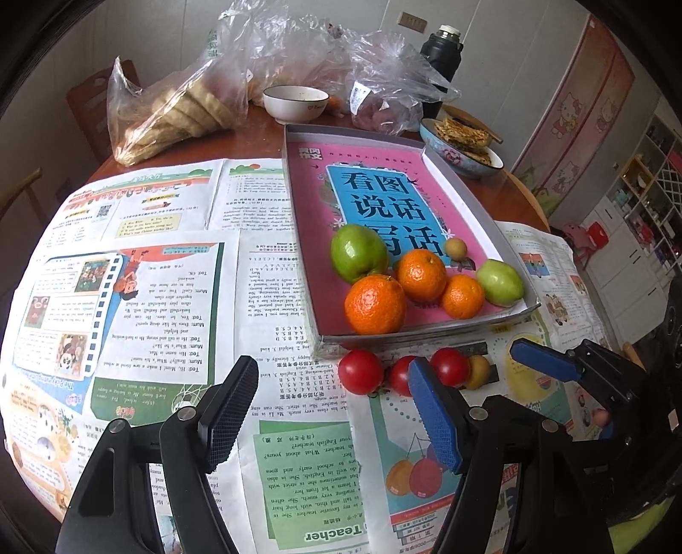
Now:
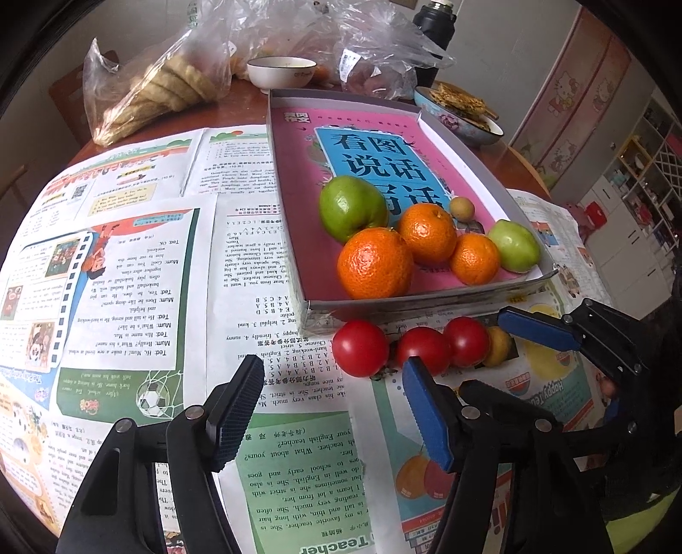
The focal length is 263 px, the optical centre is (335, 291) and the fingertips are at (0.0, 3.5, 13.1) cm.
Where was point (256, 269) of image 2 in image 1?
[276, 302]
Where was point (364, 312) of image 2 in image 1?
[365, 343]
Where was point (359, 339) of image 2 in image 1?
[360, 364]
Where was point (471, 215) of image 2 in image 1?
[464, 254]
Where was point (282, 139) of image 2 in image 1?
[297, 177]
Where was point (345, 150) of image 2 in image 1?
[353, 190]
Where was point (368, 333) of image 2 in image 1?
[367, 359]
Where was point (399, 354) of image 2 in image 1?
[392, 377]
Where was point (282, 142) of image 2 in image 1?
[297, 181]
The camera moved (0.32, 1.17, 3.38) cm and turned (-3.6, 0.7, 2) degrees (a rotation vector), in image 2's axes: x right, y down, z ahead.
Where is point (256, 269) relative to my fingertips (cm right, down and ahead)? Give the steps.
Match in image 1: (276, 302)
Lens distortion: small
Without the rotation = (276, 302) rotated by (3.6, -0.7, -2) degrees = (273, 288)
Disparity in y = 288 - 269 = 19 px
Pixels from centre = 288 - 291 = -3 px
Depth = (focal length * move down - pixels from centre * move ahead) / disparity = (263 * 1.17 - (-3) * 3.38) / 19 = (307.71 - (-10.14)) / 19 = 317.85 / 19 = 16.7 cm
Right of the camera ~ -5.2 cm
Down from the camera ~ -1.5 cm
From the fingertips = (right, down, depth) - fingertips = (-5.2, -1.5, 16.7) - (0.0, 3.5, 13.1) = (-5.2, -5.0, 3.6) cm
If I closed now, would that point be between the fingertips? no
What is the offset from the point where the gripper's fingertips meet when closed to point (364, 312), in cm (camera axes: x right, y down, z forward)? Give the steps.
Match in image 1: (365, 343)
Lens distortion: too large to triangulate
Estimated depth ~ 13.0 cm
Right of the camera = (x - centre x) * depth / focal length = (364 - 335) * 13.0 / 263 = 1.4 cm
Down from the camera = (y - centre y) * depth / focal length = (312 - 291) * 13.0 / 263 = 1.0 cm
From the fingertips = (right, down, depth) - fingertips = (1.4, 1.0, 13.0) - (0.0, 3.5, 13.1) = (1.4, -2.5, -0.1) cm
If I closed now, would that point be between the fingertips? no
